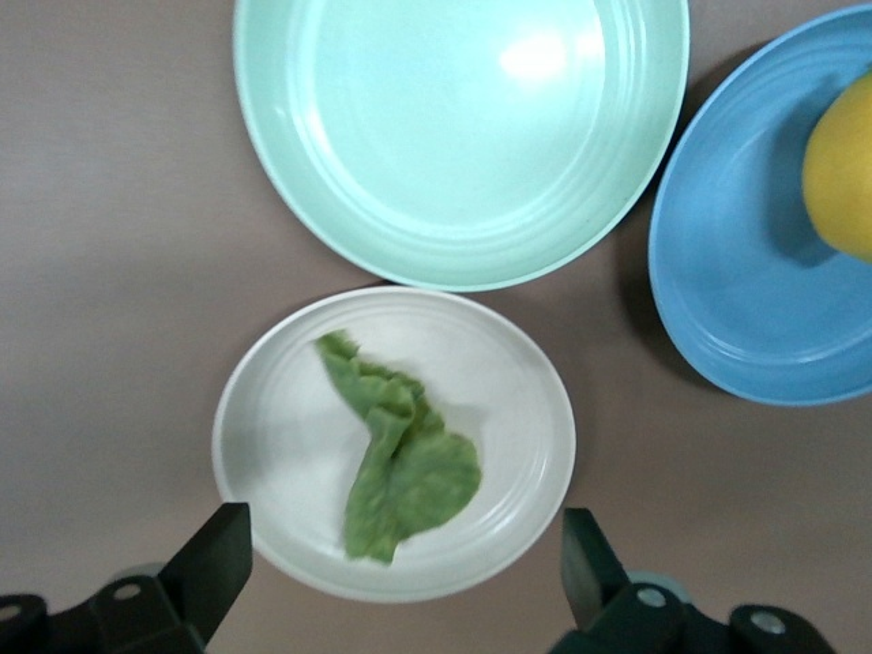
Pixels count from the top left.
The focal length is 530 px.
Pushing the blue plate located at (765, 307) rightward: does that bring it nearer the image centre?

no

If this photo were rotated 180 degrees, would the lemon located at (837, 164) end up left of centre?

yes

If a hook dragged the blue plate located at (765, 307) horizontally until it lined up with the picture's centre, would it move right or left?

left

A hand reaching in from which edge of the photo is more likely to knock the lemon located at (837, 164), left or right?

right

